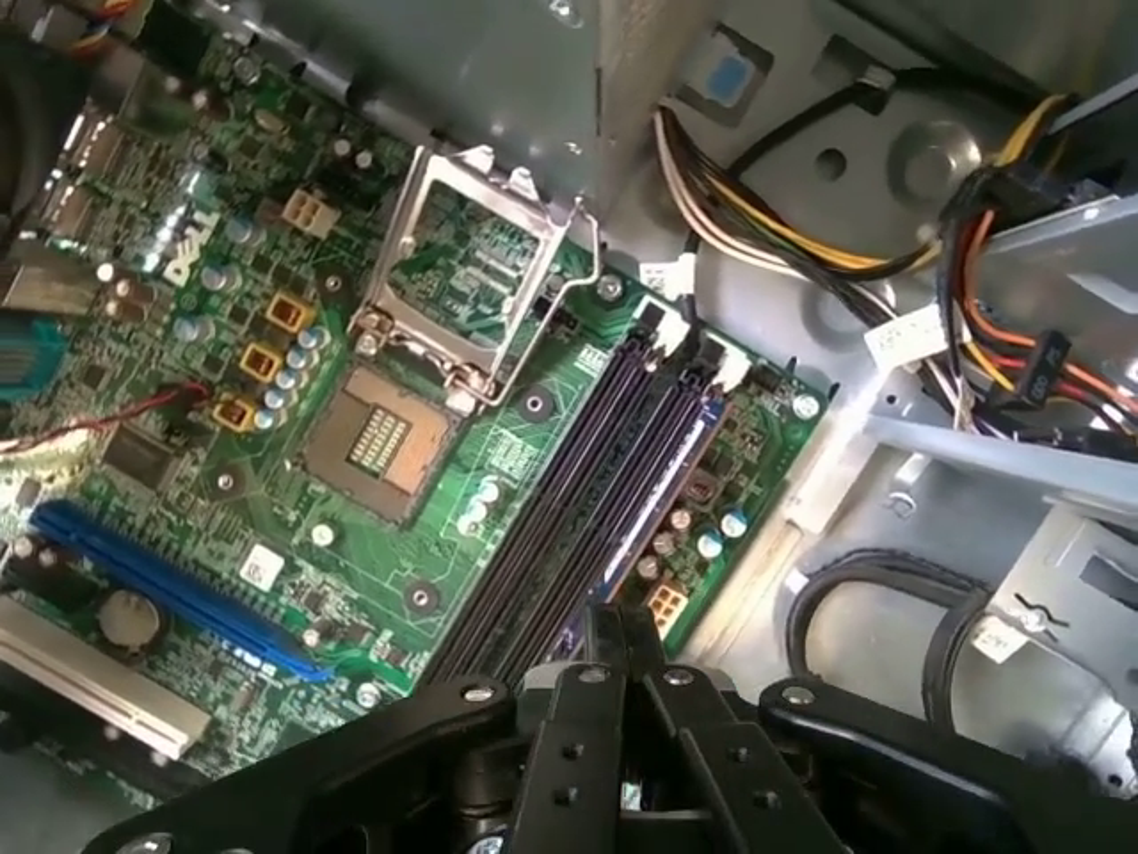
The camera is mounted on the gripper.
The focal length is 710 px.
the processor socket depth - 22.6 cm
the processor socket grip opening - 3.9 cm
